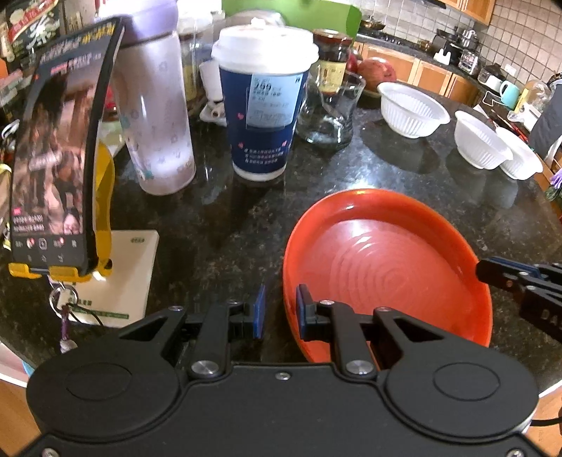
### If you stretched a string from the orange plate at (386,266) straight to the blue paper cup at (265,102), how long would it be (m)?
0.170

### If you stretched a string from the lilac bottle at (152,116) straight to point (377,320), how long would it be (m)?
0.219

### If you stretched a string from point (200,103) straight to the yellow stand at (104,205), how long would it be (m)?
0.269

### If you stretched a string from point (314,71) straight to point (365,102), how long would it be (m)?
0.158

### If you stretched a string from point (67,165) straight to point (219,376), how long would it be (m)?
0.137

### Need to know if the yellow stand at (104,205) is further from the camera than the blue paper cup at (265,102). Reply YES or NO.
NO.

